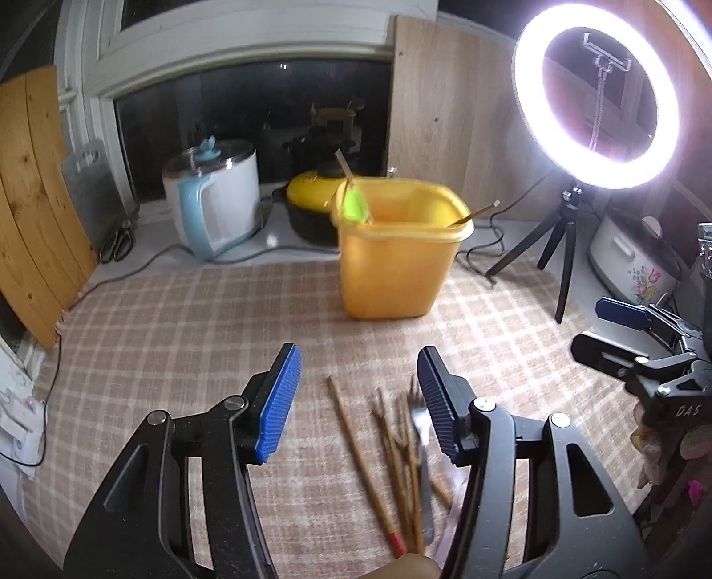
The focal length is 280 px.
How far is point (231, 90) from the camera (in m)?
0.407
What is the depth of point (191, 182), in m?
0.315
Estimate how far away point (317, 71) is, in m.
0.421
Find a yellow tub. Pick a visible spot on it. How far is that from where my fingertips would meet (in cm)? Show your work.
Where the fingertips would meet: at (356, 353), depth ≈ 13.1 cm
Yellow tub: at (396, 260), depth ≈ 26.6 cm
Ahead = object depth − fingertip depth = 26.6 − 13.1 = 13.5 cm
Right of the fingertips ≈ 3.9 cm
Down from the fingertips ≈ -5.6 cm
Straight-line distance = √(ahead² + right² + down²) = √(13.5² + 3.9² + (-5.6)²) = 15.1 cm
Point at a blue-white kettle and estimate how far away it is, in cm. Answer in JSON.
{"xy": [211, 185], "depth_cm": 33.8}
